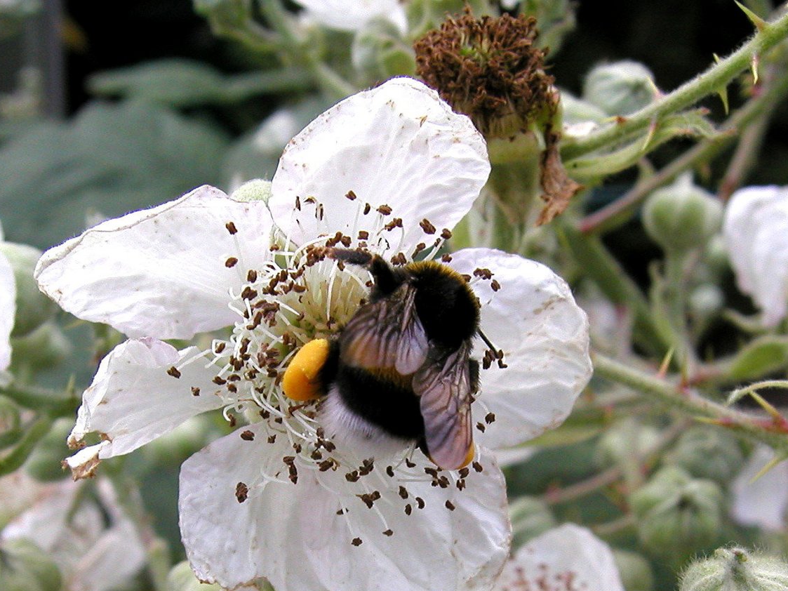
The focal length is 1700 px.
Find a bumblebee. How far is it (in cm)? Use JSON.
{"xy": [398, 364], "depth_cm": 11.6}
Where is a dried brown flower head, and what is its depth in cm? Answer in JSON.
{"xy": [488, 70], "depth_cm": 12.6}
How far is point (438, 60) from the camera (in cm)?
12.8
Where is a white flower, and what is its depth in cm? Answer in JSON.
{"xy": [293, 304], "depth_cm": 13.0}
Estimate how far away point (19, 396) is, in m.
0.138
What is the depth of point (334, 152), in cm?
12.4
